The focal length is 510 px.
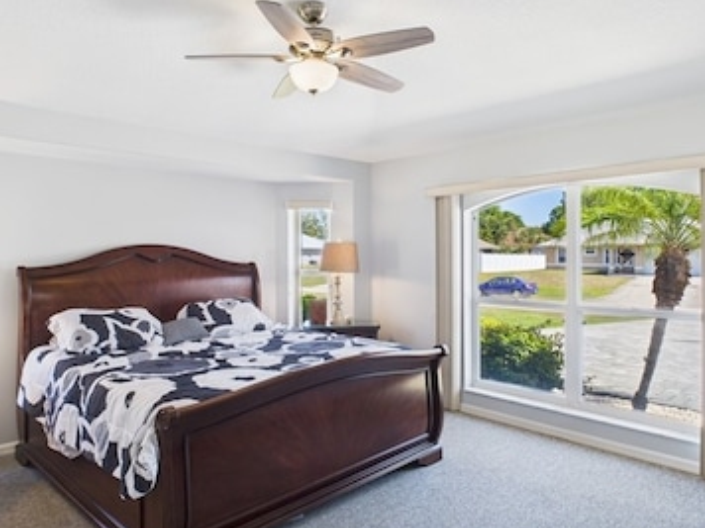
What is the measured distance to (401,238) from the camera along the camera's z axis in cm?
502

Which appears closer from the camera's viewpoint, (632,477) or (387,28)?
(387,28)

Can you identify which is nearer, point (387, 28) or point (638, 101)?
point (387, 28)

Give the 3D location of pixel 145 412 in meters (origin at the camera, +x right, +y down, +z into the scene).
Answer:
(-0.92, 0.65, 2.32)

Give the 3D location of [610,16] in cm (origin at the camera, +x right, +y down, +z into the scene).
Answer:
(104, -100, 203)

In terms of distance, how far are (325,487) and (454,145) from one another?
9.67ft

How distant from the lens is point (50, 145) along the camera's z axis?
3320 mm

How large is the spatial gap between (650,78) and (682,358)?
6.53ft

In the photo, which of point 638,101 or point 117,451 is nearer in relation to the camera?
point 117,451

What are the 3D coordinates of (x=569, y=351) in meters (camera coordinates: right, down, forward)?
(1.70, 0.67, 4.09)

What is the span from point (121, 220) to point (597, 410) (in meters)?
4.04

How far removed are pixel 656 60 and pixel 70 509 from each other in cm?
389

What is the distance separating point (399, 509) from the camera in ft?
9.54

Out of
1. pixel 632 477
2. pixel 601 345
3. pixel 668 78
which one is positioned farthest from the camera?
pixel 601 345

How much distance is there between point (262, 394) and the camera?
8.28 feet

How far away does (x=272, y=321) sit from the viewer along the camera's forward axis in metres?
4.83

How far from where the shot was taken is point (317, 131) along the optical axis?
3917mm

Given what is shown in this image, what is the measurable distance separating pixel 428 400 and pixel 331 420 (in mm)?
896

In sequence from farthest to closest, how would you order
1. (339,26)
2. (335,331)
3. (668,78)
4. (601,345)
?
(335,331) → (601,345) → (668,78) → (339,26)

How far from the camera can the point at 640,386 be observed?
150 inches

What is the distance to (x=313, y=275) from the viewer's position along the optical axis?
5.52 meters

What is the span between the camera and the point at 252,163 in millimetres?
4299

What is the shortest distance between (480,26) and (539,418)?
3.14m
